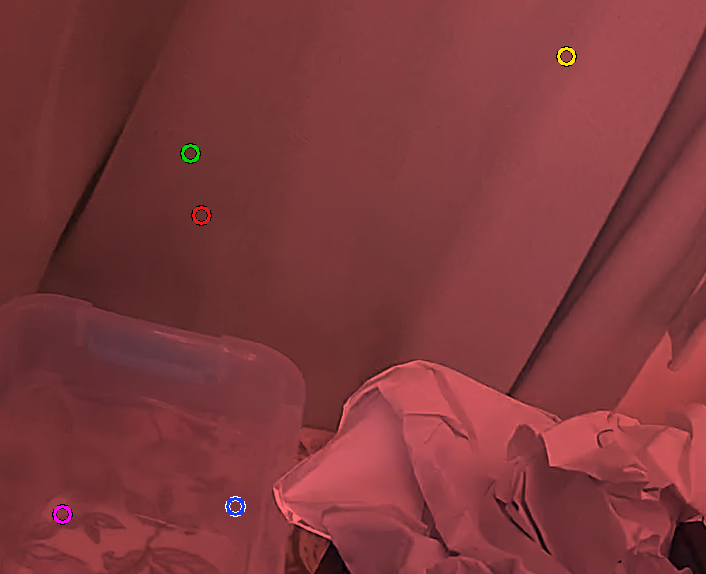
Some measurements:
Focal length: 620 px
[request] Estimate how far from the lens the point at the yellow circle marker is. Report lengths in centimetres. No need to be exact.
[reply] approximately 36 cm
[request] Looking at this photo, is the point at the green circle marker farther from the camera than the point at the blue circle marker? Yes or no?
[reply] no
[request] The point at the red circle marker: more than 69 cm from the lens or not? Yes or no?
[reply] no
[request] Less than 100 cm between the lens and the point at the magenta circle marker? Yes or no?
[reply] yes
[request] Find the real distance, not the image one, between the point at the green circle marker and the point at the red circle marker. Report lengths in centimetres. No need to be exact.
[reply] approximately 5 cm
